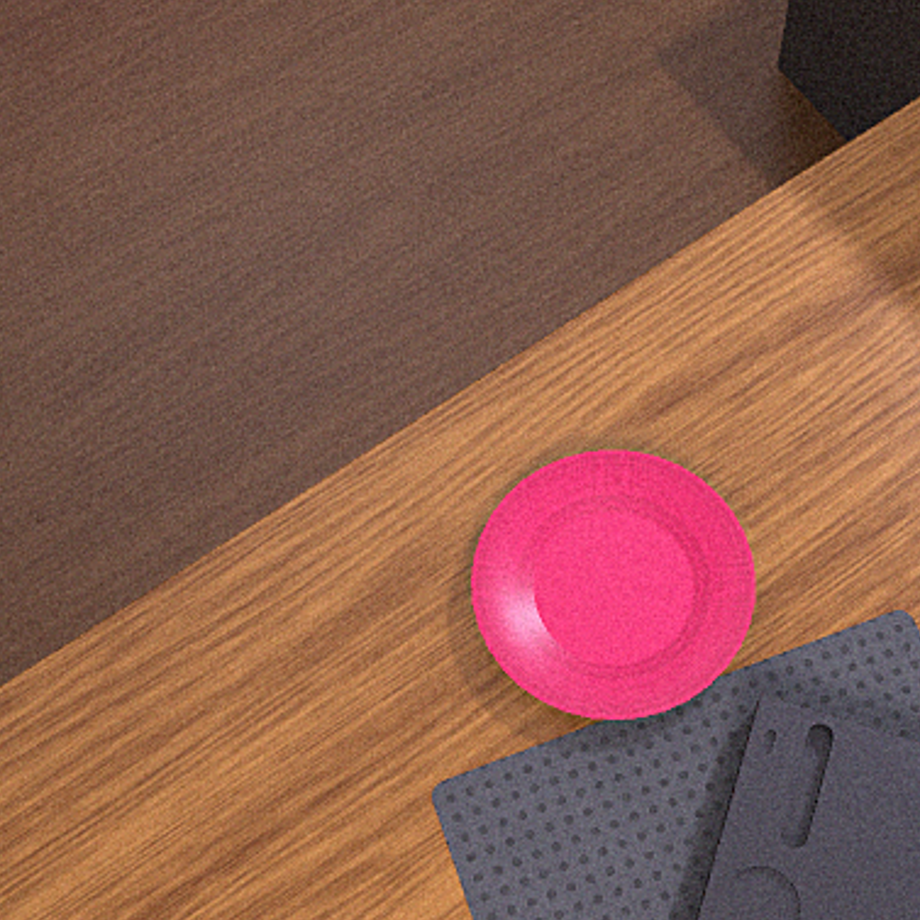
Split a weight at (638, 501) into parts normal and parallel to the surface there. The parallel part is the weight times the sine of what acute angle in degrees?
22
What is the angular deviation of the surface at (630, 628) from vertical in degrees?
90
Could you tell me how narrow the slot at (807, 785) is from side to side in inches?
0.7
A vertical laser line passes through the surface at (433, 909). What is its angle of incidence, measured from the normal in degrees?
0
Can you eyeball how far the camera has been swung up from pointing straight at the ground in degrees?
24
